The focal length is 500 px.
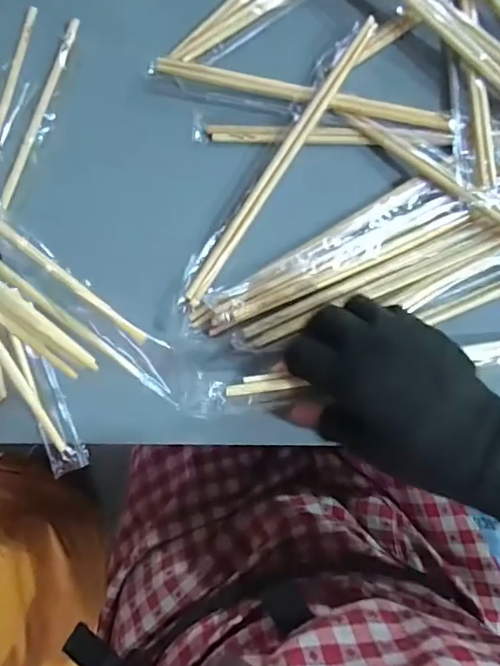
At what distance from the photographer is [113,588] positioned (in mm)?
432

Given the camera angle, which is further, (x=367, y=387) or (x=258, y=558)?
(x=258, y=558)

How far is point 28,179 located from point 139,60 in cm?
12.4

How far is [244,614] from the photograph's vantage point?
35.5 cm

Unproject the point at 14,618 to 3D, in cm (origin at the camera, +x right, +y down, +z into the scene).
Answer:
(-26.0, 31.5, 54.8)

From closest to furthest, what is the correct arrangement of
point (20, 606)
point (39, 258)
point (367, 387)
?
point (39, 258), point (367, 387), point (20, 606)

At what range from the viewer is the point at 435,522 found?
39.1 centimetres

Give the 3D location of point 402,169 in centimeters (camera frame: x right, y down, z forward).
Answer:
(11.2, -12.0, 36.5)

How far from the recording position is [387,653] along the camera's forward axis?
10.04 inches

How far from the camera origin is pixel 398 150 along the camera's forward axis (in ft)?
1.164

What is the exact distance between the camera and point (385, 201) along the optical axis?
0.356 meters

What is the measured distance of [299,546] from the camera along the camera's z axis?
0.407 meters

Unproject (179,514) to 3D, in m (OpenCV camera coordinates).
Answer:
(-0.061, 0.155, 0.424)

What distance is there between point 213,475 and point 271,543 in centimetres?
8.0

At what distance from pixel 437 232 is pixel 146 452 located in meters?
0.314

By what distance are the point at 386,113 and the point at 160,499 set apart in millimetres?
367

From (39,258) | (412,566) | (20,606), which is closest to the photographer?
(39,258)

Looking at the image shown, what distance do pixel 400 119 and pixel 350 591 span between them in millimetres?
336

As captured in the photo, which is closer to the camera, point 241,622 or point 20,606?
point 241,622

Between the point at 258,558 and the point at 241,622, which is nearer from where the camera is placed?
the point at 241,622

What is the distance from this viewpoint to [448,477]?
0.246 meters

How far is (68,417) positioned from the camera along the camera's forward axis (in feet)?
1.151

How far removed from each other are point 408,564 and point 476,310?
20.7 cm
